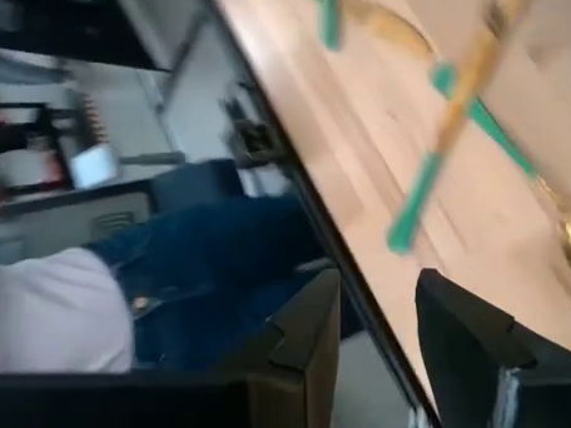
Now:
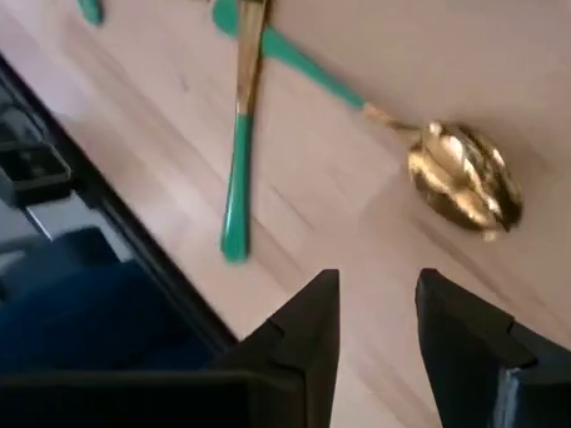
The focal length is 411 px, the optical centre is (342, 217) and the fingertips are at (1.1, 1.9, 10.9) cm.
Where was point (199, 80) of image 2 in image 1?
[405, 116]
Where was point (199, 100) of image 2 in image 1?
[399, 130]
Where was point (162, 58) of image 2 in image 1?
[377, 89]
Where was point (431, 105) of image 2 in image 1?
out of view
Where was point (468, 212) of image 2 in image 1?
out of view
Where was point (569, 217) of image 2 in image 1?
out of view
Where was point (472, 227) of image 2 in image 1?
out of view
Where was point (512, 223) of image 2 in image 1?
out of view
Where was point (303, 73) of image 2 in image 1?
[493, 137]
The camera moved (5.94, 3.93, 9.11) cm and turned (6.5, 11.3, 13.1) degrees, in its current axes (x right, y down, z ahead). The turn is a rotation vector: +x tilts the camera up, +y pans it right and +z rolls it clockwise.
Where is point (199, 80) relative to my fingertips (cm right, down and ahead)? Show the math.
Match in image 1: (405, 116)
Lens distortion: small
With the camera's turn undone = (405, 116) rotated by (-6.5, -11.3, -13.1) degrees = (305, 162)
Shift in x = 305 − 199 = 106 px
Pixels from centre = 305 − 342 = -37 px
Depth = (focal length × move right − pixels from centre × move ahead) / shift = (411 × 5.94 − (-37) × 9.11) / 106 = (2441.34 − (-337.07)) / 106 = 2778.41 / 106 = 26.2 cm
Right of the camera = (x − centre x) × depth / focal length = (199 − 342) × 26.2 / 411 = -9.1 cm
Down from the camera = (y − centre y) × depth / focal length = (80 − 217) × 26.2 / 411 = -8.7 cm
Offset = (right, down, depth) − fingertips = (-9.1, -8.7, 26.2) − (1.1, 1.9, 10.9) = (-10.2, -10.6, 15.3) cm
Between the fingers? no
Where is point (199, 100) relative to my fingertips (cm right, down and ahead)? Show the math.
Match in image 1: (399, 130)
Lens distortion: small
With the camera's turn undone = (399, 130) rotated by (-6.5, -11.3, -13.1) degrees = (302, 177)
Shift in x = 302 − 199 = 103 px
Pixels from centre = 302 − 342 = -40 px
Depth = (focal length × move right − pixels from centre × move ahead) / shift = (411 × 5.94 − (-40) × 9.11) / 103 = (2441.34 − (-364.4)) / 103 = 2805.74 / 103 = 27.2 cm
Right of the camera = (x − centre x) × depth / focal length = (199 − 342) × 27.2 / 411 = -9.5 cm
Down from the camera = (y − centre y) × depth / focal length = (100 − 217) × 27.2 / 411 = -7.7 cm
Offset = (right, down, depth) − fingertips = (-9.5, -7.7, 27.2) − (1.1, 1.9, 10.9) = (-10.6, -9.6, 16.3) cm
Between the fingers? no
